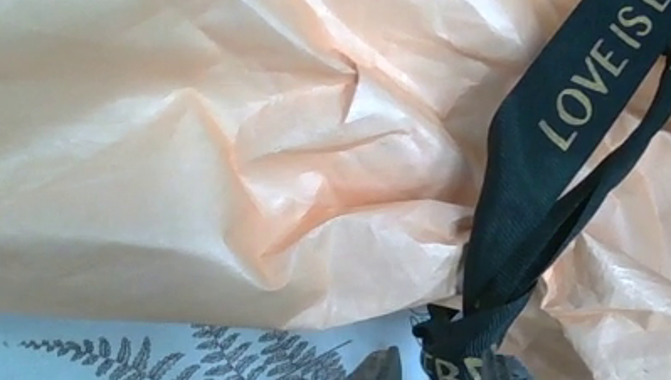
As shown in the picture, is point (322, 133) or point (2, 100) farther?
point (322, 133)

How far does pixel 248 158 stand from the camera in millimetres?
169

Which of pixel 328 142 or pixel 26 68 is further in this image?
pixel 328 142

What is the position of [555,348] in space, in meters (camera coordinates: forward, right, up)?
(0.179, 0.057, -0.041)

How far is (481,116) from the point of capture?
0.591 feet

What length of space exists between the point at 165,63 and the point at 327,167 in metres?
0.04

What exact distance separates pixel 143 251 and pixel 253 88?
0.04 meters

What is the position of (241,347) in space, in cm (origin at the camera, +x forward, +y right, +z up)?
(22.8, -2.9, -4.9)

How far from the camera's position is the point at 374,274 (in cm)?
17.0

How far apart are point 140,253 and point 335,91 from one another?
0.184ft

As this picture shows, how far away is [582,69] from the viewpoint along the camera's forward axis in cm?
17.6

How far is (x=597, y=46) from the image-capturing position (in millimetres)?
179

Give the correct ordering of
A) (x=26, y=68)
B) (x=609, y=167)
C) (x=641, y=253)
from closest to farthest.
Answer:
1. (x=26, y=68)
2. (x=609, y=167)
3. (x=641, y=253)

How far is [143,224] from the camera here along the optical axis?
6.25 inches

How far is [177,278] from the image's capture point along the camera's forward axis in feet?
0.54

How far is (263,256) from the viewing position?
0.551 feet

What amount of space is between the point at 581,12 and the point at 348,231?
0.268 ft

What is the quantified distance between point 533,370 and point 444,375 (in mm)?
27

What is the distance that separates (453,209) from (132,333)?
111 millimetres

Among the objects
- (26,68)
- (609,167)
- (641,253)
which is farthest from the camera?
(641,253)

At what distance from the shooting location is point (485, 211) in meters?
0.16

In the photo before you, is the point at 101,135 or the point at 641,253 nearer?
the point at 101,135

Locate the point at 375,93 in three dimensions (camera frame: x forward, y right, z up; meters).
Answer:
(0.172, 0.010, 0.022)
